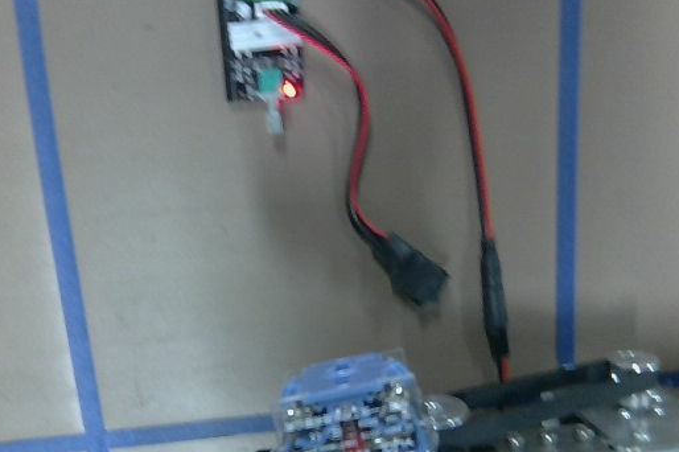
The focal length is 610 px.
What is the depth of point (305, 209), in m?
0.29
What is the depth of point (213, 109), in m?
0.28
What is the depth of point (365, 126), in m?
0.28
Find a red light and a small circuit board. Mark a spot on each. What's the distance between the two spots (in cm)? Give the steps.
Red light: pixel (288, 89), depth ≈ 27.3 cm
Small circuit board: pixel (262, 53), depth ≈ 26.6 cm
Offset in the image plane ≈ 1.8 cm
Depth offset = 27.3 − 26.6 = 0.7 cm
Total distance = √(offset in the image plane² + depth offset²) = √(1.8² + 0.7²) = 1.9 cm
